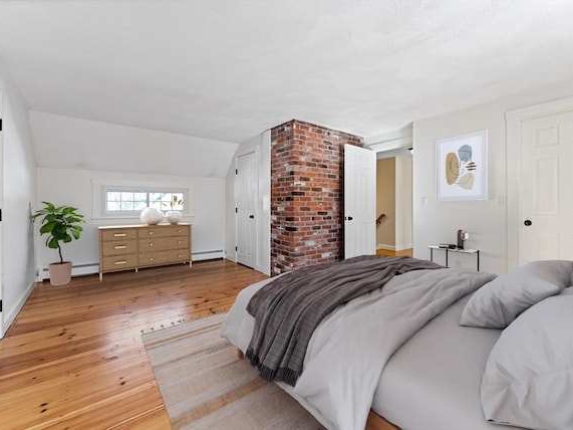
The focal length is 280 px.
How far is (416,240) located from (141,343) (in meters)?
3.43

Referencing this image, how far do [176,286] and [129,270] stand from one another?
1410 millimetres

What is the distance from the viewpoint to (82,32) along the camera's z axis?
2062 mm

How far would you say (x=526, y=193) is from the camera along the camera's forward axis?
2.99m

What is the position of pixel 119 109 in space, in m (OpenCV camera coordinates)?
(-2.04, -1.30, 3.61)

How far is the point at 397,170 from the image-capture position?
6.58m

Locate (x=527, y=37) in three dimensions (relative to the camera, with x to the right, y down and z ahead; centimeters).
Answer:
(175, -128, 199)

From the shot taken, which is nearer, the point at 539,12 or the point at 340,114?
the point at 539,12

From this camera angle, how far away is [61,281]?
4.03 m

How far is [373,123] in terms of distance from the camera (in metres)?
4.00

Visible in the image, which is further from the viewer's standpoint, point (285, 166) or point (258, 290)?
point (285, 166)

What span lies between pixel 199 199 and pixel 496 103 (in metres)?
4.88

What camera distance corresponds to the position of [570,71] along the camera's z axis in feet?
8.13

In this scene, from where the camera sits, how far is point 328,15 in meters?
1.81

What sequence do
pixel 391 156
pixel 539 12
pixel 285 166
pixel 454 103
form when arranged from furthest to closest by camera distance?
pixel 391 156 > pixel 285 166 > pixel 454 103 > pixel 539 12

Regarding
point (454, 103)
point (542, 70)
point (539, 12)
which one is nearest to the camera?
point (539, 12)

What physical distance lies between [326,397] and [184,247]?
14.3ft

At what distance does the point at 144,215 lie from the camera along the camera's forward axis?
16.0 feet

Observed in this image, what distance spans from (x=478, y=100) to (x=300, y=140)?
217 centimetres

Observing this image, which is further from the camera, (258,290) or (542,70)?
(542,70)

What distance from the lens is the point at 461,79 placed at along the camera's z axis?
2.65 m

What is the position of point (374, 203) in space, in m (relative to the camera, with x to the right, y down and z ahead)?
(1.50, -0.19, 4.75)

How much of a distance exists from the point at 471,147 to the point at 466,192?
1.80 ft
